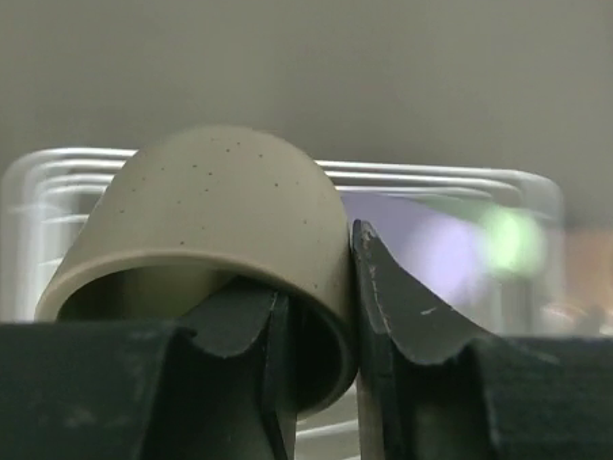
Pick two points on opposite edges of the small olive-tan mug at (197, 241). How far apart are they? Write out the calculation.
Actual size ≈ 5.4 cm
Opposite edges: (97, 206), (350, 296)
Size in the image = √((350 − 97)² + (296 − 206)²) = 269 px
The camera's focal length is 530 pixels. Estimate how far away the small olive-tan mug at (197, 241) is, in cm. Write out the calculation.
Depth = focal length × actual size ÷ size in the image = 530 × 5.4 ÷ 269 = 10.6 cm
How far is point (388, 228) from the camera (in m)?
0.372
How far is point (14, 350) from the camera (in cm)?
3.3
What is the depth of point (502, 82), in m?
0.614
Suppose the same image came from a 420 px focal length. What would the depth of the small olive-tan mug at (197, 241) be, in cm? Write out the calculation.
Depth = focal length × actual size ÷ size in the image = 420 × 5.4 ÷ 269 = 8.4 cm
